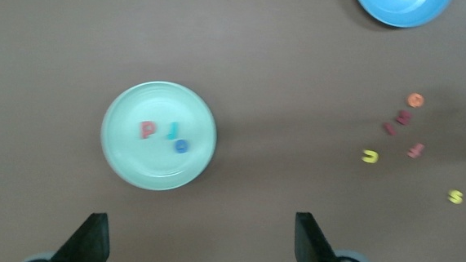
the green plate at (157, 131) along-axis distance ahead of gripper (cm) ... 41.2
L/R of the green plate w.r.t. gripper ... left
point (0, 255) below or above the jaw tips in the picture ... below
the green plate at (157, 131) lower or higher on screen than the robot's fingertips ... higher
